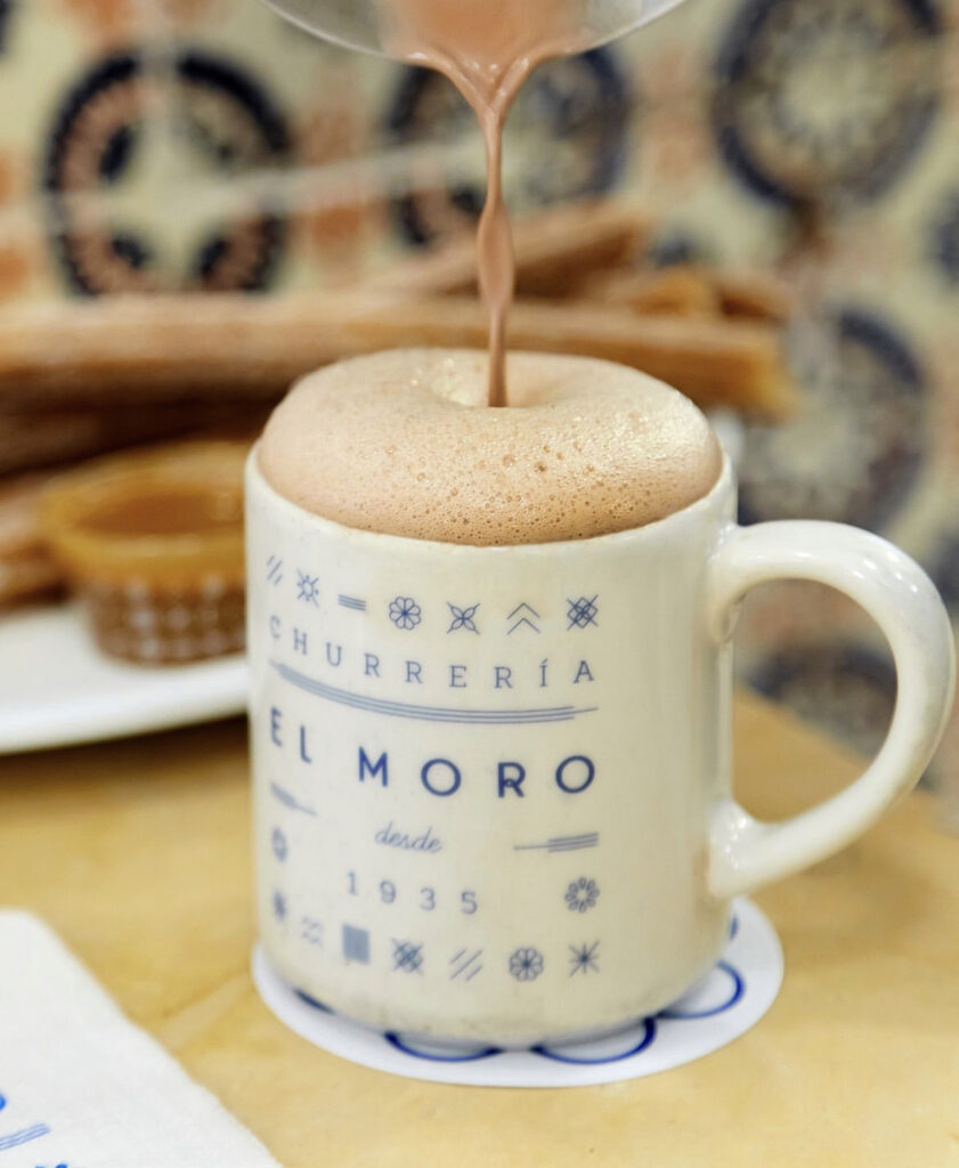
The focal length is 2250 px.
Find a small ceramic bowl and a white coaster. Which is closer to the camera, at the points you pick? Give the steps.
Small ceramic bowl: at (155, 549), depth ~ 53.6 cm
White coaster: at (567, 1064), depth ~ 39.5 cm
Depths: 39.5 < 53.6
Closer: white coaster
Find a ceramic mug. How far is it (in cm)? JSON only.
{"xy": [533, 762], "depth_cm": 37.5}
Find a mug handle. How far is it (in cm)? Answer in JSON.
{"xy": [915, 686], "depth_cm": 37.3}
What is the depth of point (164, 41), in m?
0.691
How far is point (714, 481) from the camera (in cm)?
38.6
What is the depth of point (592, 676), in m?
0.373
